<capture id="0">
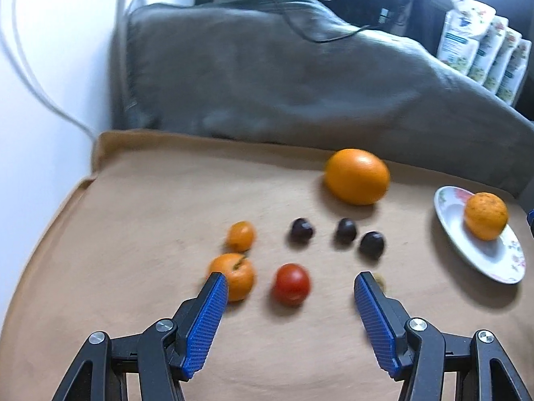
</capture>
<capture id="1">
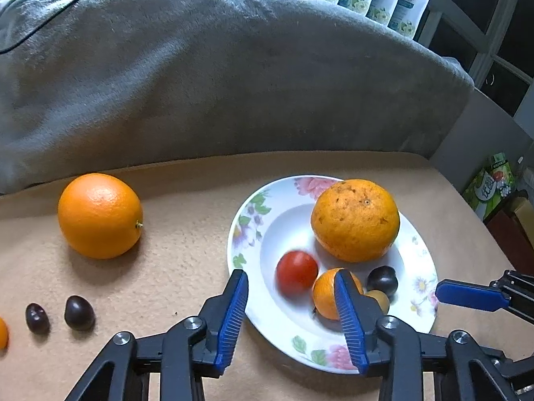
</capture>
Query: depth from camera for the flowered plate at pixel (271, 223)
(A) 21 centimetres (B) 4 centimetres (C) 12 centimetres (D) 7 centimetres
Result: A
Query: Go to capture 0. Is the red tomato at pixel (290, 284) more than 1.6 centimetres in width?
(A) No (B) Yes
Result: B
